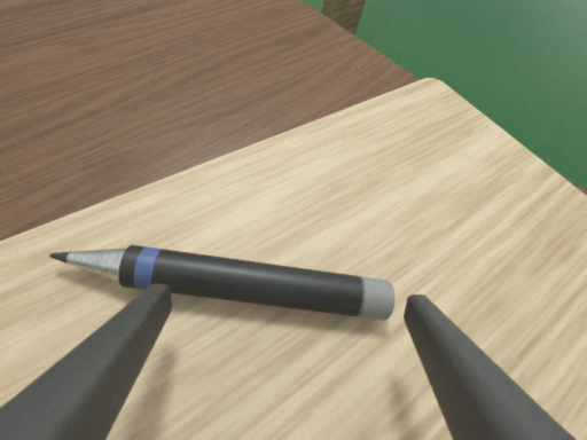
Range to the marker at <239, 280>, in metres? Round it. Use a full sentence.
Seen from the camera, the marker at <239, 280> lies at a depth of 0.13 metres.
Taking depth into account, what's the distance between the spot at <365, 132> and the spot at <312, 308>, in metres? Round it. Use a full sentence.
As the crow flies, the spot at <365, 132> to the spot at <312, 308> is 0.12 metres.
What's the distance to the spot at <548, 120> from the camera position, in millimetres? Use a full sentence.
The depth of the spot at <548, 120> is 1476 millimetres.
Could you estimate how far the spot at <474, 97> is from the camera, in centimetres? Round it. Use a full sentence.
The distance from the camera to the spot at <474, 97> is 149 centimetres.
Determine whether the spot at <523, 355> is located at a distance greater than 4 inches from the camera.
Yes.
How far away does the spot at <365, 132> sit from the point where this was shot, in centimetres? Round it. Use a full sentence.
The spot at <365, 132> has a depth from the camera of 21 centimetres.
